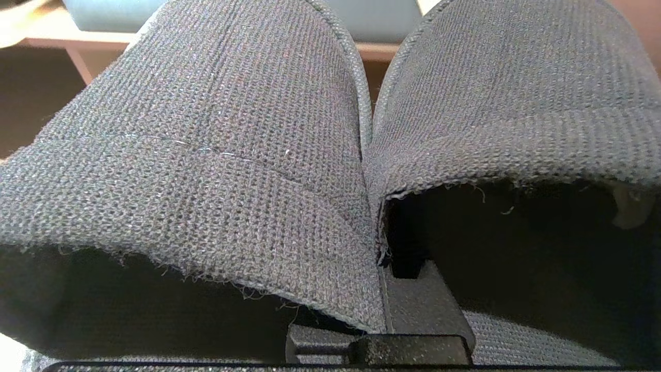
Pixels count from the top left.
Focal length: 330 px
the spot at pixel (x=127, y=33) camera range - 578 millimetres
lens-to-spot at pixel (x=393, y=41) distance - 602 millimetres
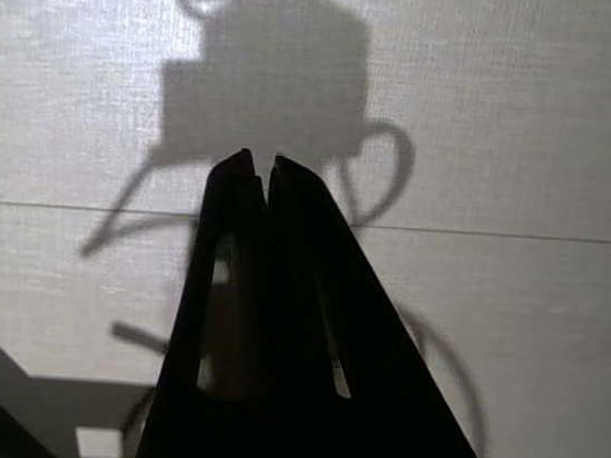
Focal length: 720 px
the spot at pixel (x=589, y=409) camera range - 558 millimetres
lens-to-spot at pixel (x=513, y=123) distance - 481 millimetres
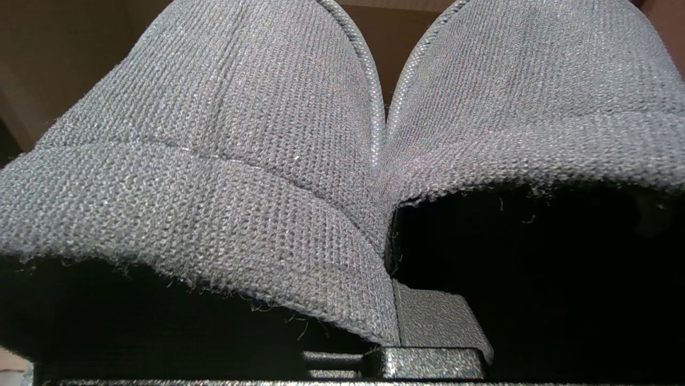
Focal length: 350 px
the spot at pixel (x=71, y=99) camera range - 860 millimetres
